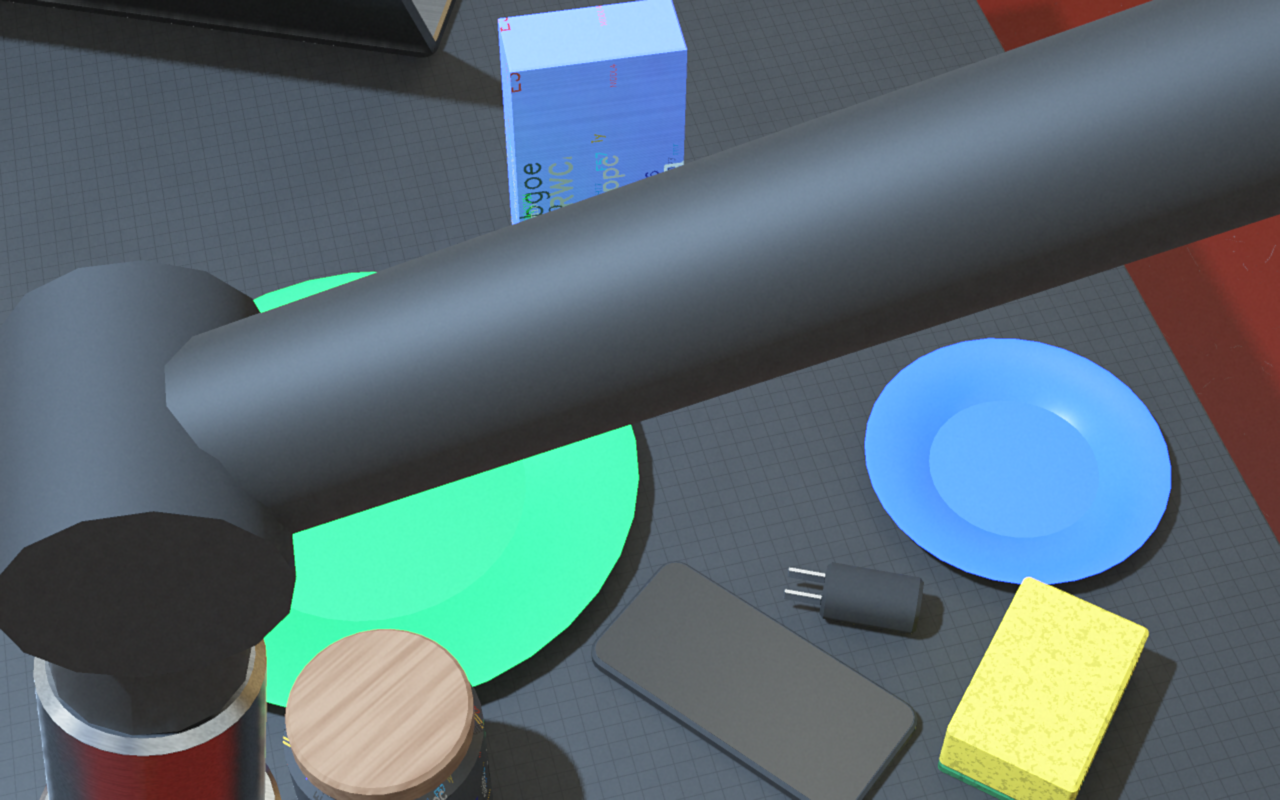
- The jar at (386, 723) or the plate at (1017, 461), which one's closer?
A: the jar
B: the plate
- A: the jar
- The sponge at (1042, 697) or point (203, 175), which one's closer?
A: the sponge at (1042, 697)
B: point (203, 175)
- A: the sponge at (1042, 697)
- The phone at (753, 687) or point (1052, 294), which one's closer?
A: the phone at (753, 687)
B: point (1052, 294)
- A: the phone at (753, 687)
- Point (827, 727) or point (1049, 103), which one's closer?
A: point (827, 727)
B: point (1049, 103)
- B: point (1049, 103)
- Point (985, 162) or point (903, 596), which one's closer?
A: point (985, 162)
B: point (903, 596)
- A: point (985, 162)
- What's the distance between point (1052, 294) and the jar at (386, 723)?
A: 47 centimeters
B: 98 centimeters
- A: 47 centimeters
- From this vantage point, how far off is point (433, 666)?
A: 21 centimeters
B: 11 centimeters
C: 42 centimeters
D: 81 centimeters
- D: 81 centimeters
